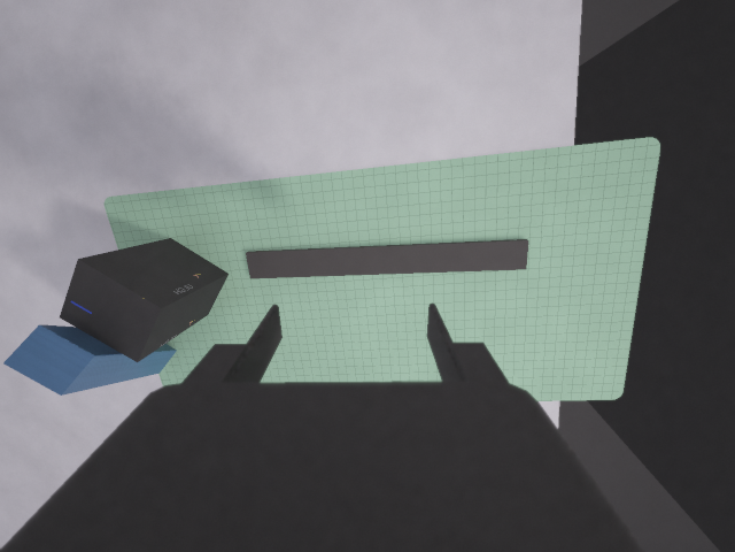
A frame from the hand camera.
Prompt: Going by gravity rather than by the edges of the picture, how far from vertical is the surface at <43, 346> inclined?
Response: 56 deg

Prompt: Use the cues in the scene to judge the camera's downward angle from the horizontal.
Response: 73 deg

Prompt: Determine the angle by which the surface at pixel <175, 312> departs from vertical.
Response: 0 deg

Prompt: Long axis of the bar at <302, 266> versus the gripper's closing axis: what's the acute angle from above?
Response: 3 deg

